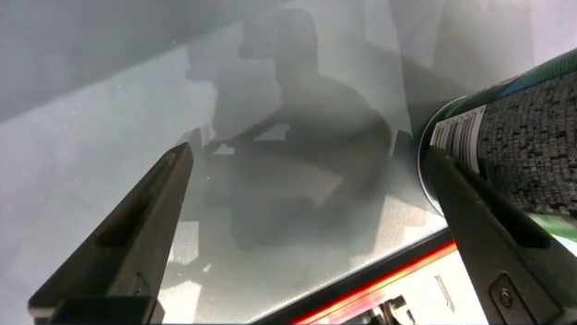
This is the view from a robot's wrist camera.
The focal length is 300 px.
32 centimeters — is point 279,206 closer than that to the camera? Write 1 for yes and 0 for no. 1
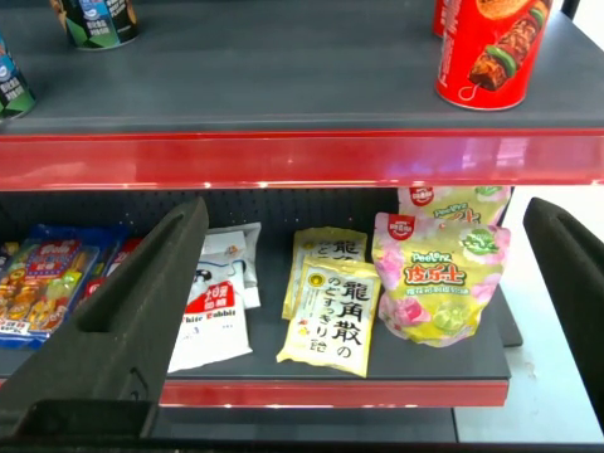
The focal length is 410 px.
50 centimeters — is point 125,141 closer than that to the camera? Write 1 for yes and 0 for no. 1
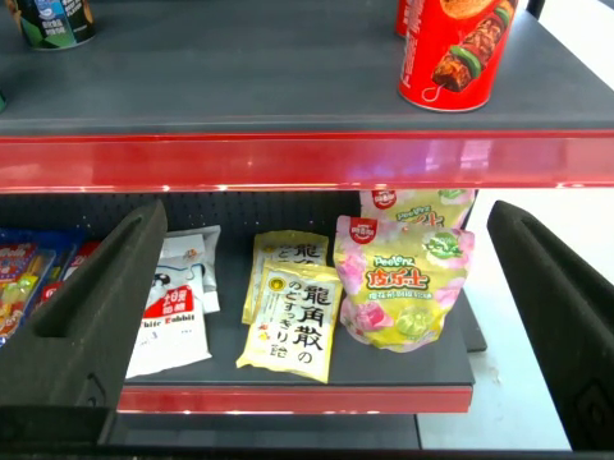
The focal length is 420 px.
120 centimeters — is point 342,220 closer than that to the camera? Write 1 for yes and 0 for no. 1
